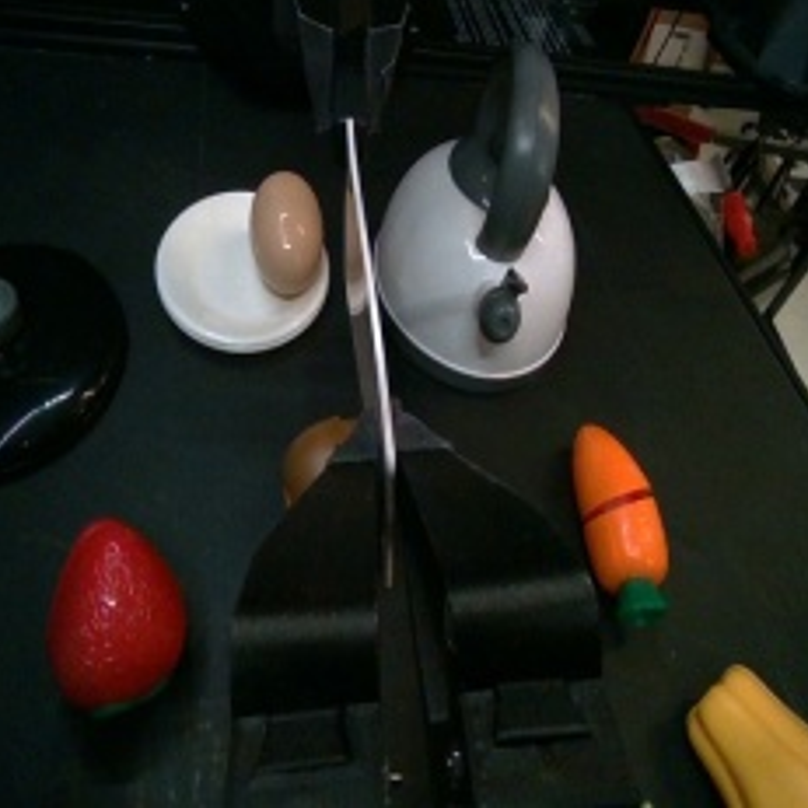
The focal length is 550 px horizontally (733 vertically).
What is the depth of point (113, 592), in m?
0.203
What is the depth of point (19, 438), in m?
0.266
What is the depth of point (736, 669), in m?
0.254
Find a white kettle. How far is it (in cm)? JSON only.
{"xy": [487, 264], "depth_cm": 30.4}
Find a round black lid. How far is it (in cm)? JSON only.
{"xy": [5, 351], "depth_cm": 28.2}
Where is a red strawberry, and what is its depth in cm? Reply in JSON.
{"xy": [120, 613], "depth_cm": 20.2}
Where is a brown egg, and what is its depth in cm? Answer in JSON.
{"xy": [288, 229], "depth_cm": 32.7}
